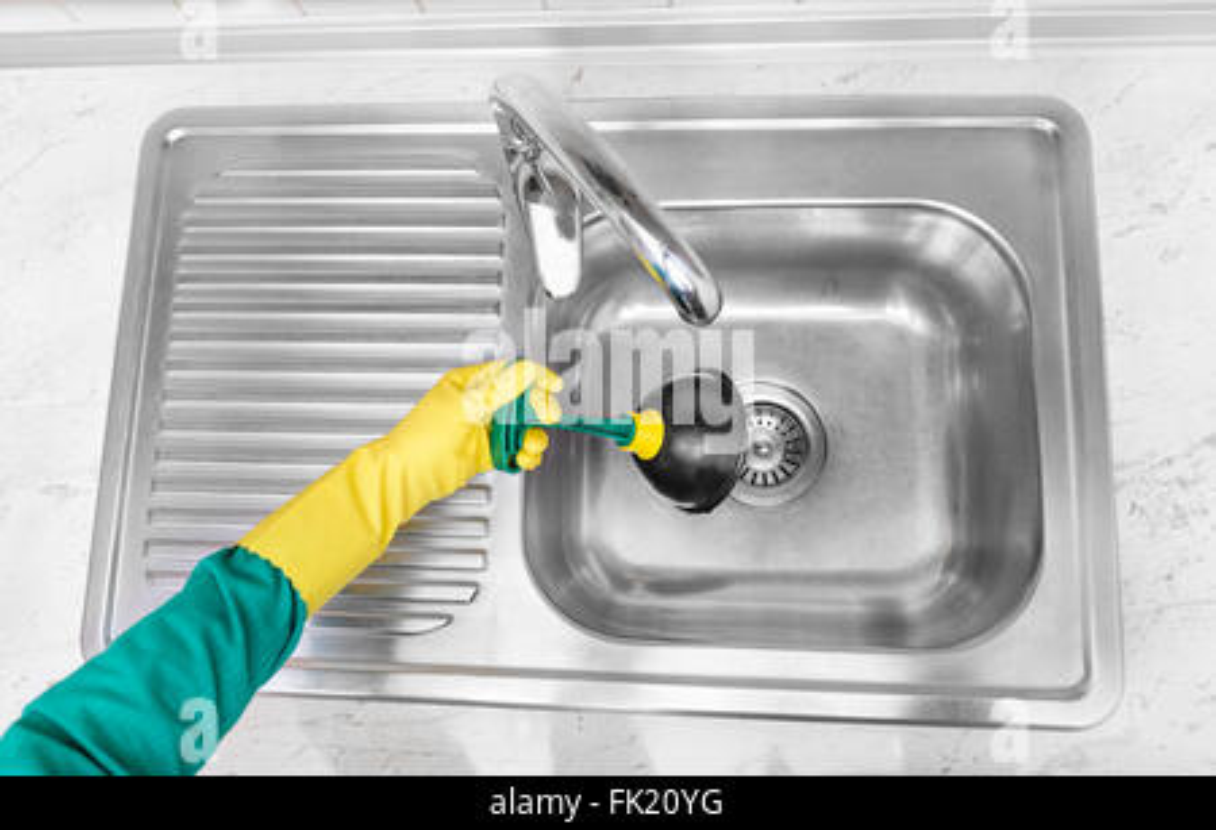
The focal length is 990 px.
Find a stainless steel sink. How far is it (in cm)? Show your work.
Position in the image: (579, 552)
Edge pixels: (117, 358), (1106, 455)
Size in the image = sqrt((1106 - 117)**2 + (455 - 358)**2) = 994 px
Real size ~ 78.7 cm
Distance from the camera = focal length * real size / size in the image = 990 * 78.7 / 994 = 78.4 cm
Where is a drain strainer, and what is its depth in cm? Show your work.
Position in the image: (779, 447)
Edge pixels: (774, 504), (784, 387)
Size in the image = sqrt((784 - 774)**2 + (504 - 387)**2) = 117 px
Real size ~ 9.8 cm
Distance from the camera = focal length * real size / size in the image = 990 * 9.8 / 117 = 82.9 cm
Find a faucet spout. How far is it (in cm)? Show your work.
Position in the image: (595, 182)
Edge pixels: (490, 95), (709, 323)
Size in the image = sqrt((709 - 490)**2 + (323 - 95)**2) = 316 px
Real size ~ 18.2 cm
Distance from the camera = focal length * real size / size in the image = 990 * 18.2 / 316 = 57.0 cm
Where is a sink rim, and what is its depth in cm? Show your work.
Position in the image: (714, 671)
Edge pixels: (106, 428), (1103, 460)
Size in the image = sqrt((1103 - 106)**2 + (460 - 428)**2) = 998 px
Real size ~ 71.7 cm
Distance from the camera = focal length * real size / size in the image = 990 * 71.7 / 998 = 71.1 cm
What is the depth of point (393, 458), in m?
0.71
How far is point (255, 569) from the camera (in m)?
0.68
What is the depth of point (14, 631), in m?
0.75
